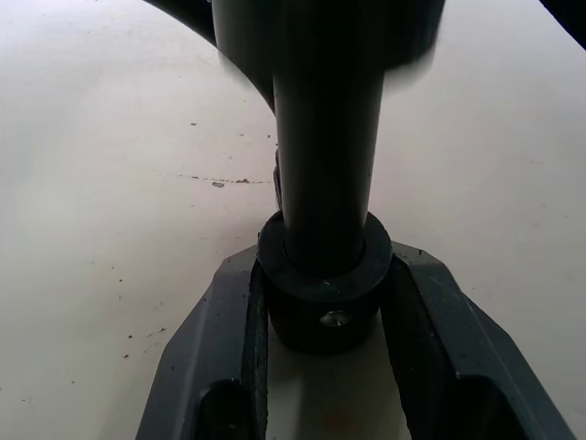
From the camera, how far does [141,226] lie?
12.1 cm

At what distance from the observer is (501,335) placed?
6.5cm

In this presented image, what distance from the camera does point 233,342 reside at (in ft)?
0.206

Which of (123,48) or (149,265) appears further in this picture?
(123,48)

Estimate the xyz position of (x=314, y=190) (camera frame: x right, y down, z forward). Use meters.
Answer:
(0.003, -0.005, 0.066)

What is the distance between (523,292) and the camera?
0.363 ft

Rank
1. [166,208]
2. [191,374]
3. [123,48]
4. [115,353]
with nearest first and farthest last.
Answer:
[191,374] → [115,353] → [166,208] → [123,48]

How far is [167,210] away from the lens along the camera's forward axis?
12.6 centimetres

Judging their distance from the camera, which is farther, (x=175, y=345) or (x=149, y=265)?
(x=149, y=265)

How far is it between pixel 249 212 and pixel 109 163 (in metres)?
0.055

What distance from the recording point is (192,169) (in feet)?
0.450

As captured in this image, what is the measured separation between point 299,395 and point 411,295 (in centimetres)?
3.6

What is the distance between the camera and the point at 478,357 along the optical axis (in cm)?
6.2

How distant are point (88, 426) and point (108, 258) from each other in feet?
0.145

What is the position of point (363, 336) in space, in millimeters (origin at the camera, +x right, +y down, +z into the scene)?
(16, 26, 92)

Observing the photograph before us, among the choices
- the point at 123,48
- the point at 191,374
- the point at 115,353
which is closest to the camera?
the point at 191,374

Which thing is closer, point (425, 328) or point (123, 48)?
point (425, 328)

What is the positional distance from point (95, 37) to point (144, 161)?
0.101 m

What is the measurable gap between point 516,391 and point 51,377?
0.094 metres

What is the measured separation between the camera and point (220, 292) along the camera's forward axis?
0.238 feet

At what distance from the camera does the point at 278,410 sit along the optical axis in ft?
0.287

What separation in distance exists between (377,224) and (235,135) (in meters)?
0.080

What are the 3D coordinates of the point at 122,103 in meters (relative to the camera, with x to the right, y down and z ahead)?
(-0.069, -0.047, 0.161)
